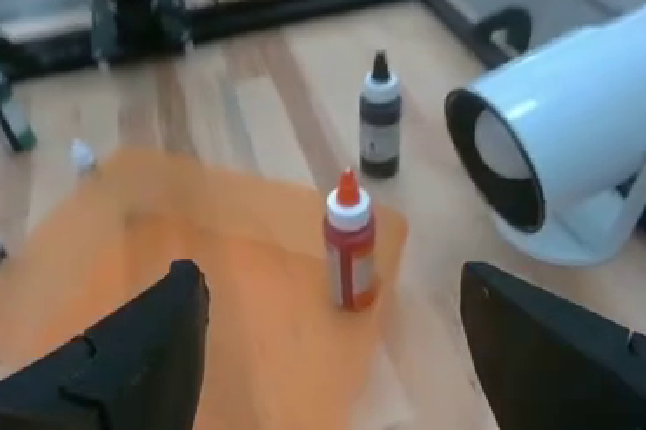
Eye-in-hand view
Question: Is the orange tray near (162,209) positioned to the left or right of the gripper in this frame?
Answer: left

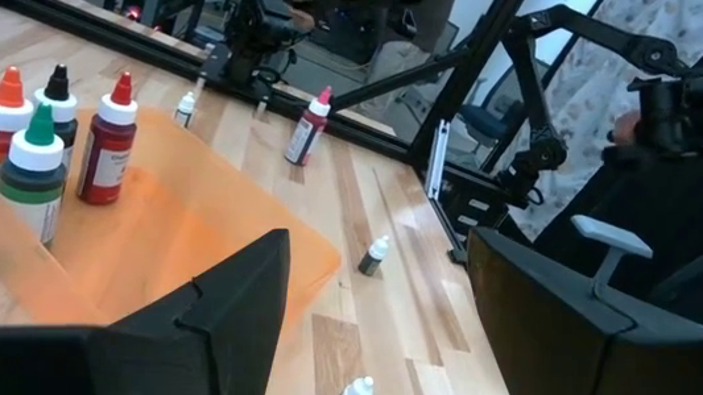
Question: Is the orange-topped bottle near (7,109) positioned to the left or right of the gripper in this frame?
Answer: left

